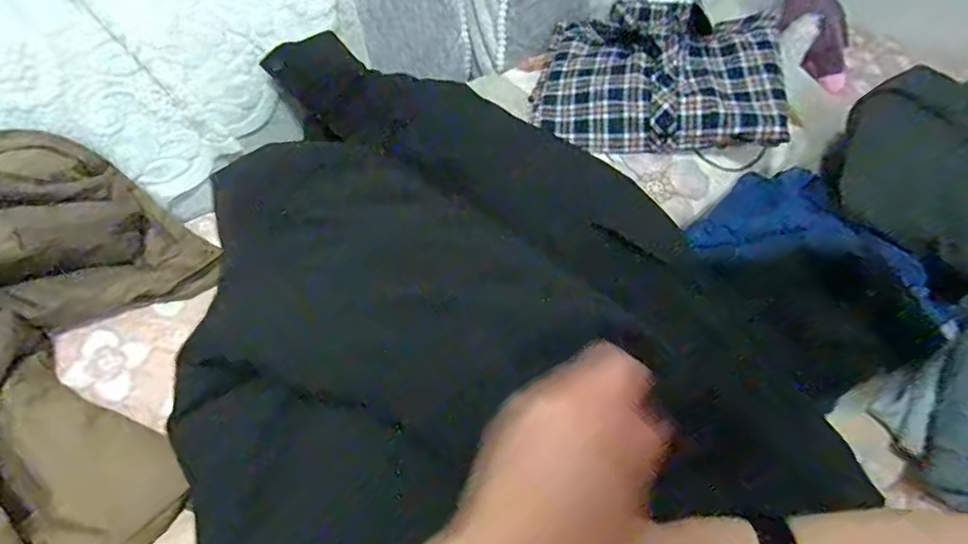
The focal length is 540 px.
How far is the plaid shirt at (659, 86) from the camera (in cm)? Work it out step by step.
Edges: (530, 98), (787, 89)
Physical size ≈ 33.4 cm
Apparent size = √((787 - 530)² + (98 - 89)²) = 257 px
Distance from the camera = focal length · physical size / apparent size = 540 · 33.4 / 257 = 70.2 cm
